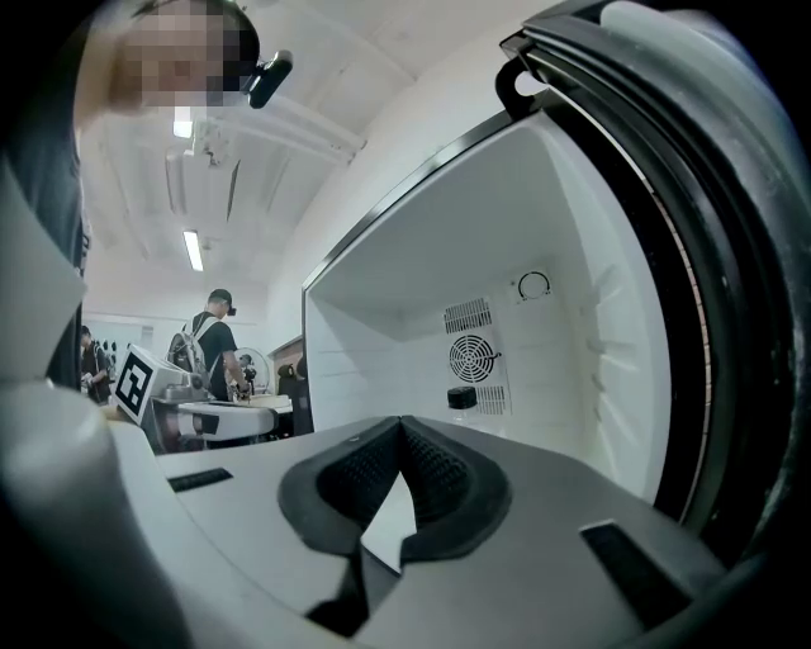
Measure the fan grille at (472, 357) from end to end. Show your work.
Physical size ~ 8.3 cm
Endpoints: (472, 335), (472, 382)
Size in the image = 382 - 335 = 47 px
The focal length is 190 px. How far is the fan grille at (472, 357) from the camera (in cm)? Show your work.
Distance from the camera = focal length * physical size / size in the image = 190 * 8.3 / 47 = 33.6 cm
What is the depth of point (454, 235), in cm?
19.3
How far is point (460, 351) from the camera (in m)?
0.334
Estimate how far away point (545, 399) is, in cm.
23.9
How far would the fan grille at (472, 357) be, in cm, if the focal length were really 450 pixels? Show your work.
Distance from the camera = focal length * physical size / size in the image = 450 * 8.3 / 47 = 79.5 cm
